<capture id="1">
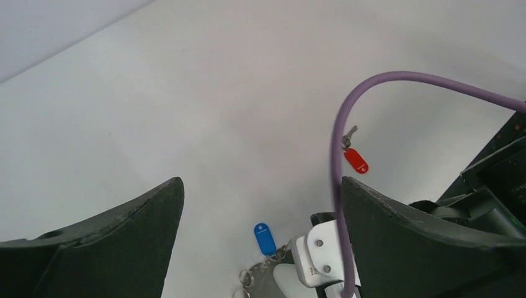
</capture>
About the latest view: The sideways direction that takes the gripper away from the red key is left.
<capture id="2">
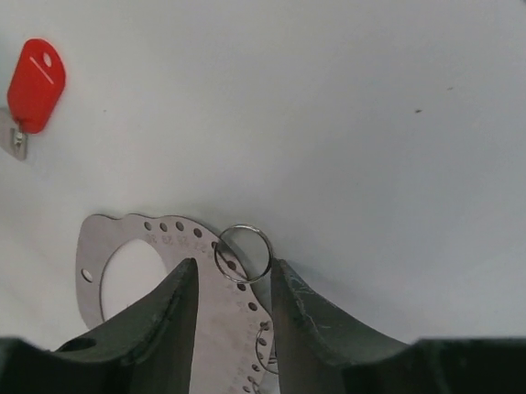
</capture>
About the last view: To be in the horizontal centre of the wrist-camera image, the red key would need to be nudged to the right.
